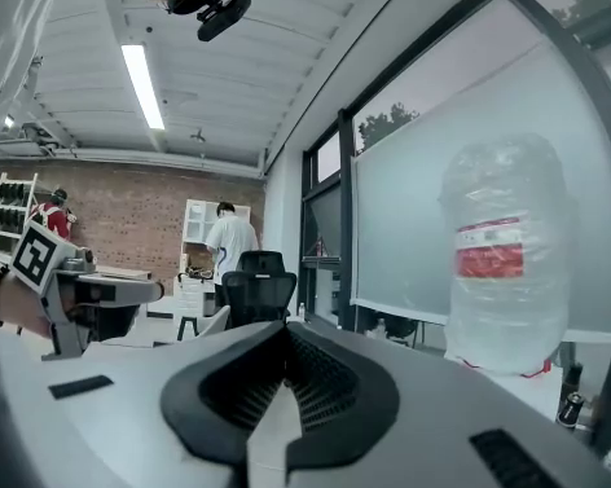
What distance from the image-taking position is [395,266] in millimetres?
1234

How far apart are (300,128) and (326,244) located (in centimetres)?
138.8

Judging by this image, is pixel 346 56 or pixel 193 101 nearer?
pixel 346 56

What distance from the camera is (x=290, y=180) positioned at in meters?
2.423

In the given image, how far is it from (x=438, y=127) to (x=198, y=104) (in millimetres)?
2459

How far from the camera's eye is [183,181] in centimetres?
278.5

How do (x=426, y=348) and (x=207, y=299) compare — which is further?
(x=207, y=299)

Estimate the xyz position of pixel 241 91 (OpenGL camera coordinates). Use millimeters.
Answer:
(-681, 1657, -1687)

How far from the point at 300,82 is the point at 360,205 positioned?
1.409m

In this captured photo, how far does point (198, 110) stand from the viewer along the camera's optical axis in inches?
75.07

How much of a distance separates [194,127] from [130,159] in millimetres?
1234

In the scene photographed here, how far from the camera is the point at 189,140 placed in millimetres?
2511

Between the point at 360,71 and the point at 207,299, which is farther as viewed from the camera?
the point at 207,299

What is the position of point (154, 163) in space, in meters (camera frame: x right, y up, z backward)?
(-2.397, 1.250, -2.435)

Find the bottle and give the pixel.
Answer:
(506, 275)

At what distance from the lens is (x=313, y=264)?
2.138m

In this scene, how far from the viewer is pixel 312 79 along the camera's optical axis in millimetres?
1499

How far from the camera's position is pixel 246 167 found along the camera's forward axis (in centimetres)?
289.0
